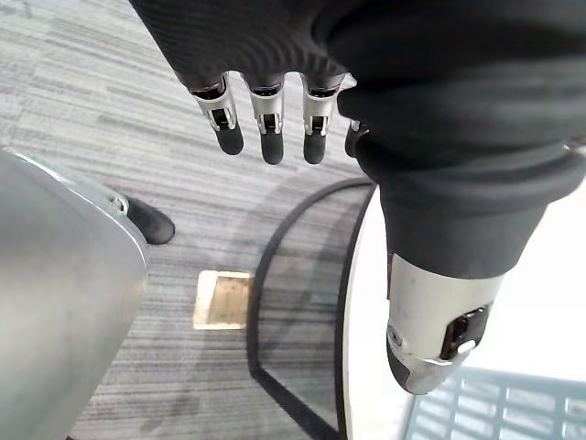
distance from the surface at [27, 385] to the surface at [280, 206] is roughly 0.52 m
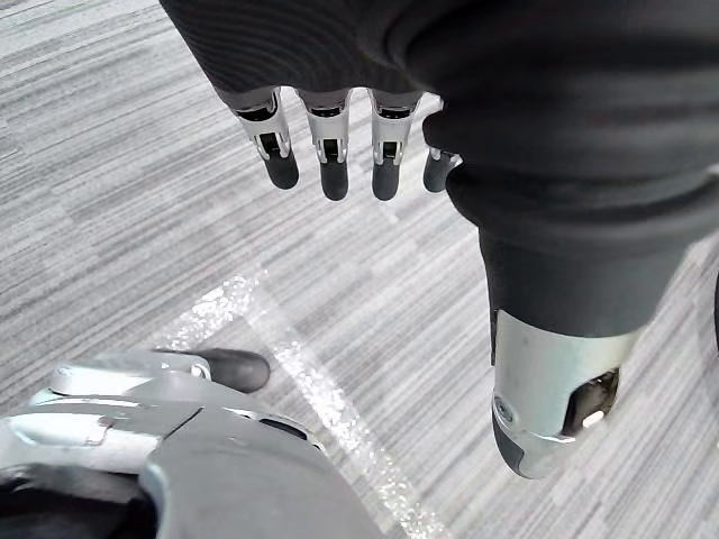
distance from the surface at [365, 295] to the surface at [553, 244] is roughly 0.53 m
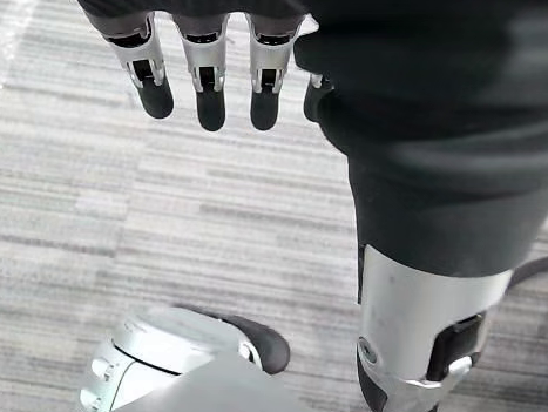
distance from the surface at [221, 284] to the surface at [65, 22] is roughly 0.58 m
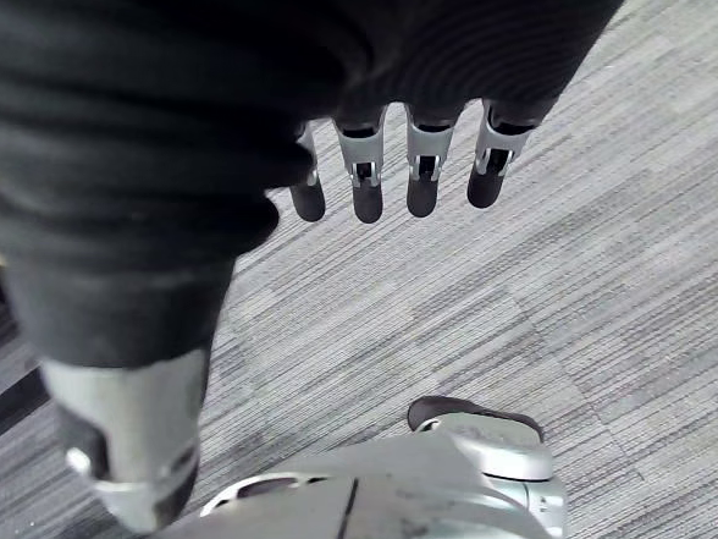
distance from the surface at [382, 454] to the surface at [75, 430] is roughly 0.18 m
